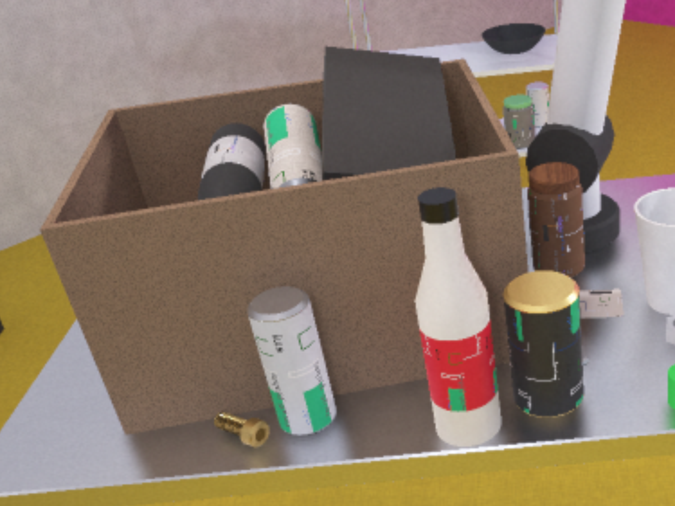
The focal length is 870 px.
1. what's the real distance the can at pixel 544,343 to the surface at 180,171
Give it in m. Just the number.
0.516
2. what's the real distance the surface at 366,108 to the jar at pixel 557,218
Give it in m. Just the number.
0.238
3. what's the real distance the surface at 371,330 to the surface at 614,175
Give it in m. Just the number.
2.190
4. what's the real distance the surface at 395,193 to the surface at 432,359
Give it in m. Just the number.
0.148
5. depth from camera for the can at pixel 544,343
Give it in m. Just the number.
0.718
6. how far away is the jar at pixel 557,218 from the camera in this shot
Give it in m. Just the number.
0.918
